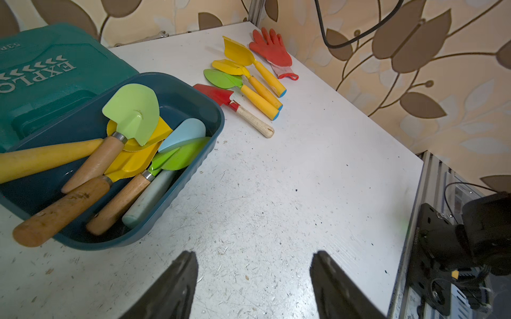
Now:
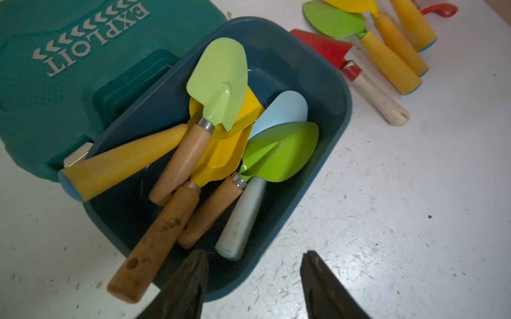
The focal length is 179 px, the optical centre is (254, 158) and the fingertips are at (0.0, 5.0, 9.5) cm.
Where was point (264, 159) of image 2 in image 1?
[168, 158]
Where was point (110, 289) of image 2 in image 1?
[16, 229]
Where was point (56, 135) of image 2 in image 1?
out of view
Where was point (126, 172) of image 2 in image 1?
[42, 165]
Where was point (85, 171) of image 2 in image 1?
[1, 158]
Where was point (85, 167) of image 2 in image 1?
[3, 156]
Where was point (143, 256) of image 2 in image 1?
[51, 210]
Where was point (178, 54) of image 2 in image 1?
[97, 93]
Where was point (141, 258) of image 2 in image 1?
[49, 211]
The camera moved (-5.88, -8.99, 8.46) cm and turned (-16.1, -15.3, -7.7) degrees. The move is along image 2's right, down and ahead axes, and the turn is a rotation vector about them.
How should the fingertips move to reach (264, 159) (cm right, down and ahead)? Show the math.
Match in image 1: (168, 158)
Lens distortion: small
Without the rotation = (168, 158) rotated by (16.1, 15.3, 7.7) degrees = (223, 100)
Parallax in y = 100 - 159 = -59 px
Pixels from centre = 100 - 158 = -58 px
Depth = (focal length * move down - pixels from centre * move ahead) / parallax = (179 * (-8.99) - (-58) * 8.46) / (-59) = (-1609.21 - (-490.68)) / (-59) = -1118.53 / (-59) = 19.0 cm
Right of the camera = (x - centre x) * depth / focal length = (264 - 254) * 19.0 / 179 = 1.1 cm
Down from the camera = (y - centre y) * depth / focal length = (159 - 158) * 19.0 / 179 = 0.1 cm
From the fingertips = (right, down, depth) - fingertips = (1.1, 0.1, 19.0) - (0.0, 5.0, 9.5) = (1.1, -4.9, 9.5) cm
Would closing now pinch that exact spot? no
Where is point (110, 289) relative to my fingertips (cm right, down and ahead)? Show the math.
Match in image 1: (16, 229)
Lens distortion: small
Without the rotation = (16, 229) rotated by (16.1, 15.3, 7.7) degrees = (119, 145)
Parallax in y = 145 - 289 = -144 px
Pixels from centre = 145 - 158 = -13 px
Depth = (focal length * move down - pixels from centre * move ahead) / parallax = (179 * (-8.99) - (-13) * 8.46) / (-144) = (-1609.21 - (-109.98)) / (-144) = -1499.23 / (-144) = 10.4 cm
Right of the camera ~ -8.5 cm
Down from the camera ~ 7.2 cm
From the fingertips = (right, down, depth) - fingertips = (-8.5, 7.2, 10.4) - (0.0, 5.0, 9.5) = (-8.5, 2.2, 0.9) cm
Would closing now pinch that exact spot? no
